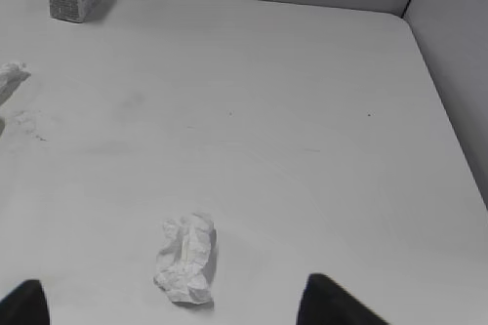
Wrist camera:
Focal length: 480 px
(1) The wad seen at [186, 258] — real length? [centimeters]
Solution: 7.2 cm
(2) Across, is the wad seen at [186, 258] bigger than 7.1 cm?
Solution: no
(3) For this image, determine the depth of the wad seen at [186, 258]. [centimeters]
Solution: 37.4 cm
